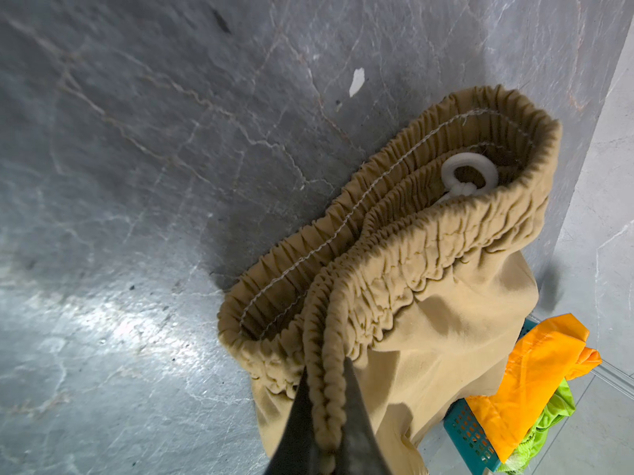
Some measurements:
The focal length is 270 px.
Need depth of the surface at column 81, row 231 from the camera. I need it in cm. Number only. 7.5
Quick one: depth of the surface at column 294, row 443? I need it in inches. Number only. 2.5
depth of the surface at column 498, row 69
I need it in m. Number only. 0.151
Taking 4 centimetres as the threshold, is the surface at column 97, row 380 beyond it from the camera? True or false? true
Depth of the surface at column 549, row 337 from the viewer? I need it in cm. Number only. 48.7
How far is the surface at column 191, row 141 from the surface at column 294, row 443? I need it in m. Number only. 0.080
